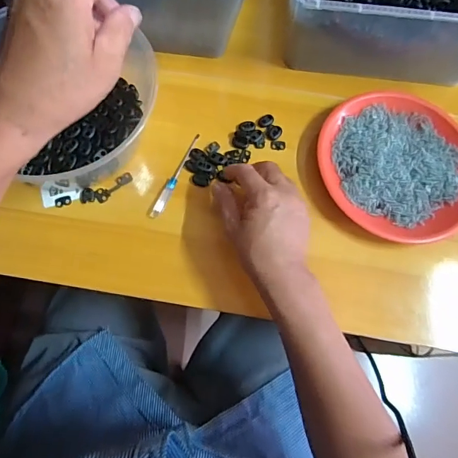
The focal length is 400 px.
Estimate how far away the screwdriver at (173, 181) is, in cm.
49.5
